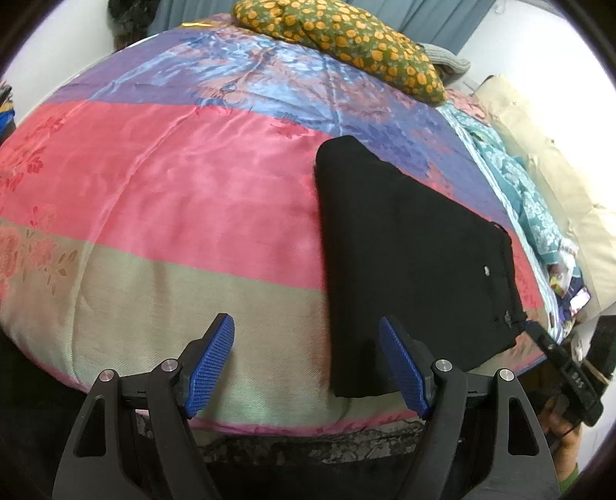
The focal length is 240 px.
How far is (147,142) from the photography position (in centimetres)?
20.2

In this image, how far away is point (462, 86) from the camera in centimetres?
141.3

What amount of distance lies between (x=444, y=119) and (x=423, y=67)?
0.259 meters

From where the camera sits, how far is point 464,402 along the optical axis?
0.049 m

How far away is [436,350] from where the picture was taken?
150 millimetres

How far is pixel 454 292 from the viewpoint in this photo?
7.08 inches

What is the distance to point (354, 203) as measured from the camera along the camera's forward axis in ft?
0.626

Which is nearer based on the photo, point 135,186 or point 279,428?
point 279,428

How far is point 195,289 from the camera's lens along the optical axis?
0.148 m

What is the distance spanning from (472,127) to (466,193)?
827mm

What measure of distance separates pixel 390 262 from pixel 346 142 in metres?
0.146

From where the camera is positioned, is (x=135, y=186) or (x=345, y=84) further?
(x=345, y=84)

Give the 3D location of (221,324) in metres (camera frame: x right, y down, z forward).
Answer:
(-0.038, 0.032, 0.102)

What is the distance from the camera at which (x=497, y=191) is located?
0.618m

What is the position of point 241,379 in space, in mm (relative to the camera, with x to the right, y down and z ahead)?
(-40, 80, 133)

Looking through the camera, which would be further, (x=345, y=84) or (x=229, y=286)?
(x=345, y=84)

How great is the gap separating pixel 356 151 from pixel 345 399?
232 millimetres

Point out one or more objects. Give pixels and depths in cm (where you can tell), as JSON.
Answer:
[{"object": "cream cushion", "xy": [546, 162]}, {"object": "striped satin quilt", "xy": [173, 184], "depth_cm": 18.3}, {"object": "teal floral cloth", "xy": [519, 184]}]
